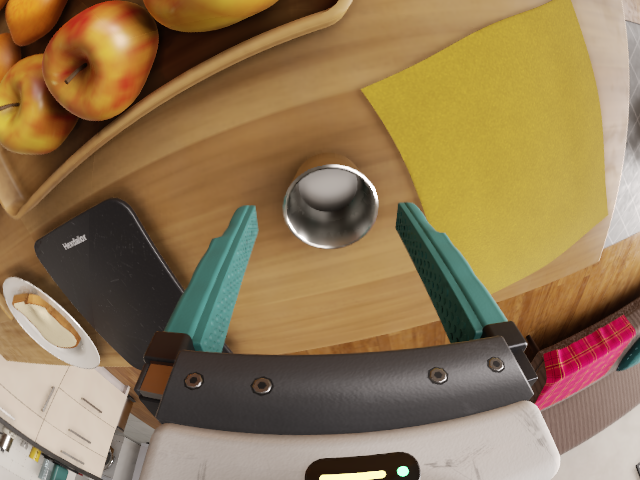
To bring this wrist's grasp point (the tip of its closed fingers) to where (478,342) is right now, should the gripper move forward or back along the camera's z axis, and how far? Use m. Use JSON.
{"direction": "back", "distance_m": 0.106}

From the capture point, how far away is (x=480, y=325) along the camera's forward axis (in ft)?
0.261

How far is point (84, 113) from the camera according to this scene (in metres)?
0.111

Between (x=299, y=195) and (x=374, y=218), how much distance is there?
5.7 cm

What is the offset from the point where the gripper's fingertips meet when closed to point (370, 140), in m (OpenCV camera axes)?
(0.029, -0.053, 0.019)

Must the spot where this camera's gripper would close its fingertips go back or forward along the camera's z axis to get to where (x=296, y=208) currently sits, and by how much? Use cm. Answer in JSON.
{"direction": "forward", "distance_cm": 2.2}

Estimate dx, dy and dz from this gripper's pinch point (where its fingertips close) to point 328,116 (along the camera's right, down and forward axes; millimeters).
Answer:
(1, -66, 10)

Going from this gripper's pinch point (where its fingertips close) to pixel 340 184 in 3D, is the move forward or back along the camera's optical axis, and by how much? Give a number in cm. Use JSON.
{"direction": "forward", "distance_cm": 3.2}

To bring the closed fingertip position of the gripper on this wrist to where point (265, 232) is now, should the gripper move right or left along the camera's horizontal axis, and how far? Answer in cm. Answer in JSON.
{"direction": "left", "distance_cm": 4.6}

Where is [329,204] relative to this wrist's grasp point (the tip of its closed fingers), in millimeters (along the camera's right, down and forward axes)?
(3, -12, 41)

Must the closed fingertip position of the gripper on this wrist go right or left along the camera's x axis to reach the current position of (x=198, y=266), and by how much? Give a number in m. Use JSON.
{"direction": "left", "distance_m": 0.052}

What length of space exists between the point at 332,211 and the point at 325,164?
0.060 metres

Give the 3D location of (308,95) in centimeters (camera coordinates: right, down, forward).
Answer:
(-0.7, -9.1, 17.0)

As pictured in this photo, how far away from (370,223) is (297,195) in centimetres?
5.4

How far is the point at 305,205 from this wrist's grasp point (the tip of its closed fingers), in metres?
0.041

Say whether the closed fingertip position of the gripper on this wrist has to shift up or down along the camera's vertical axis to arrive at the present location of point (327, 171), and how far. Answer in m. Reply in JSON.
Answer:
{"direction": "up", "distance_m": 0.033}

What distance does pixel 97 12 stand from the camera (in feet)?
0.263

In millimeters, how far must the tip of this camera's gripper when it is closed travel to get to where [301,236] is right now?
23

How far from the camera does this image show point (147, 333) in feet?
0.889

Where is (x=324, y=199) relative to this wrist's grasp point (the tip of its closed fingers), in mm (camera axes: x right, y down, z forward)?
(-1, -15, 39)
